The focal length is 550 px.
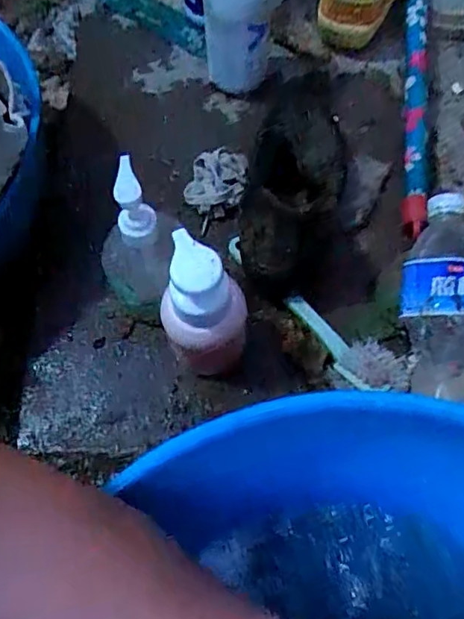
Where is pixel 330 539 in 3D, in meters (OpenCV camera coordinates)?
(0.071, 0.166, 0.395)

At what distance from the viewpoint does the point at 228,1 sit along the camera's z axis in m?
0.581

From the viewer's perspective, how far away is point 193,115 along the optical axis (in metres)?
0.662

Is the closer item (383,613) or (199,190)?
(383,613)

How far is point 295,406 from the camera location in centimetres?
30.4

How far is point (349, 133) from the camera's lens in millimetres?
620

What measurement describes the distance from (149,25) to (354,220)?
36.1 centimetres

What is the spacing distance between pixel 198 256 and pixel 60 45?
520 mm

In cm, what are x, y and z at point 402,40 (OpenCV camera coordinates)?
(19.7, -31.0, 65.9)

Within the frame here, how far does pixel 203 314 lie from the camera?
390mm

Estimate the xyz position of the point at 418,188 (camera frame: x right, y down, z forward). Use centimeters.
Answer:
(18.3, -11.8, 55.5)

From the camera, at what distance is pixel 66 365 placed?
0.511 metres

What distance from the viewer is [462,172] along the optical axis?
59.1 cm

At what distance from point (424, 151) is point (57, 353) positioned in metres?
0.420

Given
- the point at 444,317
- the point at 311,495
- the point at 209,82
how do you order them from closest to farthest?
the point at 311,495, the point at 444,317, the point at 209,82

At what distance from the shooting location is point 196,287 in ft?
1.208

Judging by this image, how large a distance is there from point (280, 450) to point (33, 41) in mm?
675

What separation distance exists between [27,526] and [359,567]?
270 mm

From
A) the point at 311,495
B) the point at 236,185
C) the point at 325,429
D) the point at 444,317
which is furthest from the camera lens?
the point at 236,185

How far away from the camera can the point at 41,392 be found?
0.494 m

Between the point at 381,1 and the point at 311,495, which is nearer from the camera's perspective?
the point at 311,495

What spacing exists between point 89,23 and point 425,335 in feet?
1.835

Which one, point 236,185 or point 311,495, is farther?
point 236,185
